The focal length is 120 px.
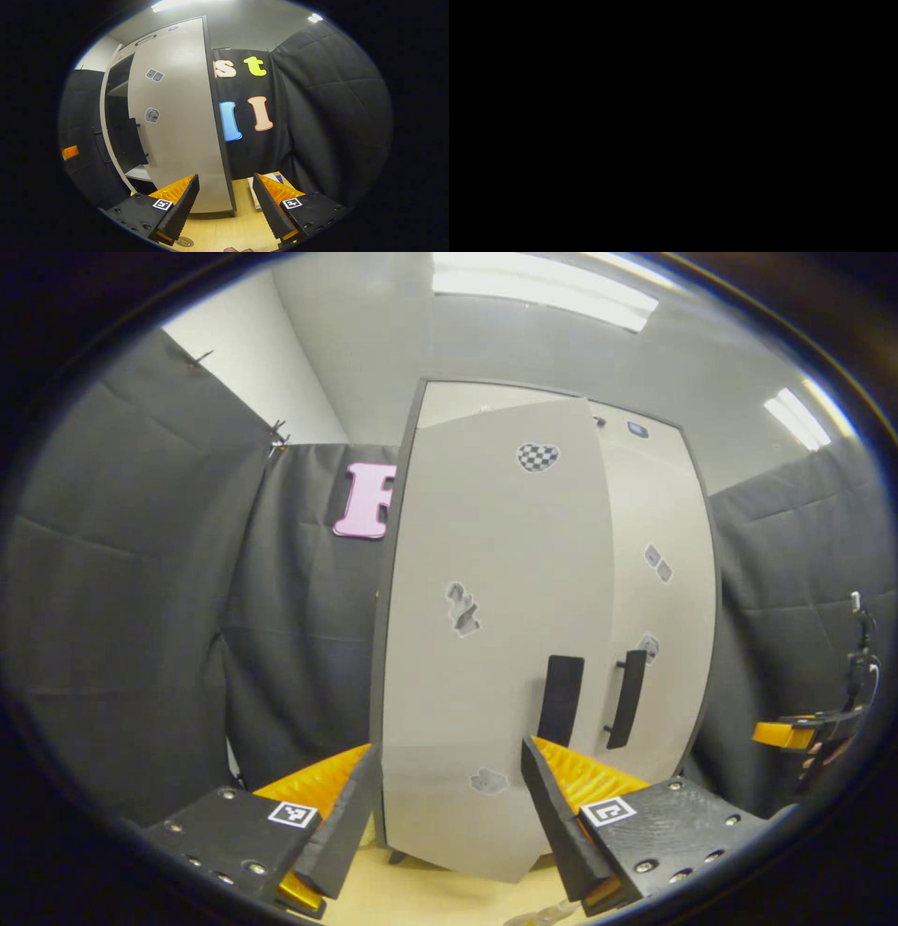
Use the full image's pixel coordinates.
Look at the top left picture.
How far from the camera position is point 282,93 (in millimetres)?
909

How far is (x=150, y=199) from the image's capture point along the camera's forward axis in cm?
5.9

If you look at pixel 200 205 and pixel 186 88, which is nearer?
pixel 186 88

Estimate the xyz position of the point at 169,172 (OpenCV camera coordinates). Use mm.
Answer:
(-157, 139, 264)

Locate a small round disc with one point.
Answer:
(184, 242)

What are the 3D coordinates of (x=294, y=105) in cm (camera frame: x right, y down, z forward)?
(58.0, -21.8, 80.0)

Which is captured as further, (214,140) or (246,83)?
(246,83)

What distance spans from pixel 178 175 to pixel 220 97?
68.3 cm

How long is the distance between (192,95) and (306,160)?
3.078 ft

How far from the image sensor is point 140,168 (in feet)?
1.119

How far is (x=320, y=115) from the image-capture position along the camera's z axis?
1.796 ft

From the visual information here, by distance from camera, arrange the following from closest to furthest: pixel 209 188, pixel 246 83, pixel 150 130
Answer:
pixel 150 130, pixel 209 188, pixel 246 83

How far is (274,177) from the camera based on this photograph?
0.566 m

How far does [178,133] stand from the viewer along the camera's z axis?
0.844 ft

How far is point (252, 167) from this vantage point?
0.885 metres

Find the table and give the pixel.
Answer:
(224,228)

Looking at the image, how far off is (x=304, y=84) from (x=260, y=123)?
0.521m

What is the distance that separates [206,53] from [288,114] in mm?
888

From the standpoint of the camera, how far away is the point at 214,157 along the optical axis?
0.938ft
